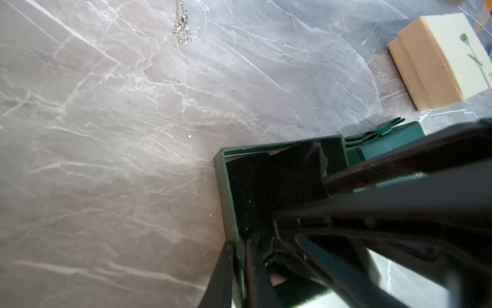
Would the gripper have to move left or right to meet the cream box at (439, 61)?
It's right for the cream box at (439, 61).

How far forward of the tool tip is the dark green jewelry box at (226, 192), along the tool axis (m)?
Roughly 0.019 m ahead of the tips.

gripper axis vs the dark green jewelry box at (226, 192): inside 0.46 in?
nope

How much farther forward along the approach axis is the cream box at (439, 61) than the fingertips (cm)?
Still 12.5 cm.

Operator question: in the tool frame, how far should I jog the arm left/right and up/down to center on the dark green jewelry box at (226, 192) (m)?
Move 0.009 m to the left and 0.021 m up.

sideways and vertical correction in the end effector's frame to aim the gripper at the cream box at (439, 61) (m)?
The sideways and vertical offset from the gripper's axis to the cream box at (439, 61) is 0.194 m to the right and 0.085 m up.

